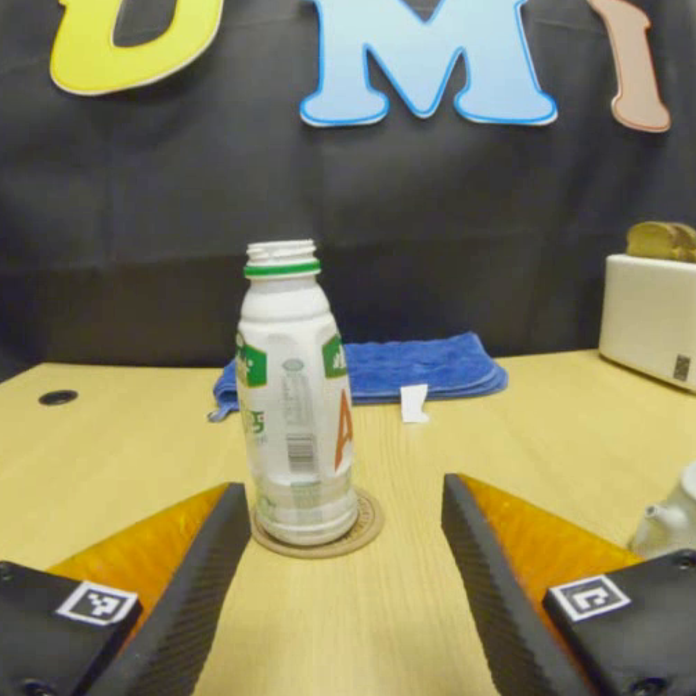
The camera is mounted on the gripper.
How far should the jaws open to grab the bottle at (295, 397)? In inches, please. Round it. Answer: Roughly 2 inches.
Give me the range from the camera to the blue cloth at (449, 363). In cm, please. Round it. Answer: Roughly 52 centimeters.
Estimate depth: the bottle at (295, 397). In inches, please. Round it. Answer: Maybe 8 inches.
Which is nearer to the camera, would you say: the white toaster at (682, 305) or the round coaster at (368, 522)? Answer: The round coaster is nearer the lens.
